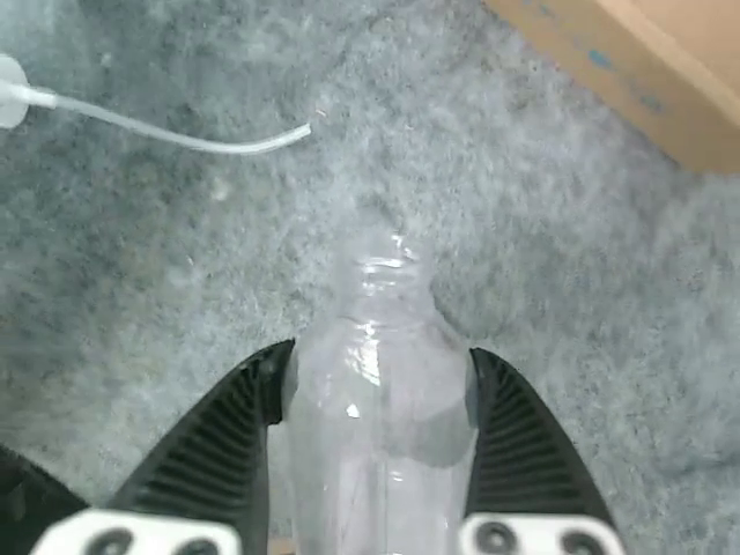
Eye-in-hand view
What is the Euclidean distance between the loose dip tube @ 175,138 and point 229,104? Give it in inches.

0.9

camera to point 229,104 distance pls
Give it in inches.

7.4

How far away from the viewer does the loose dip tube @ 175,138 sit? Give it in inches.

7.5

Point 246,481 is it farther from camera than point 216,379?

no

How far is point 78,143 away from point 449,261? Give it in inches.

5.7

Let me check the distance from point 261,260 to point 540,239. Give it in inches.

4.3

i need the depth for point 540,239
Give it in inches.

7.9

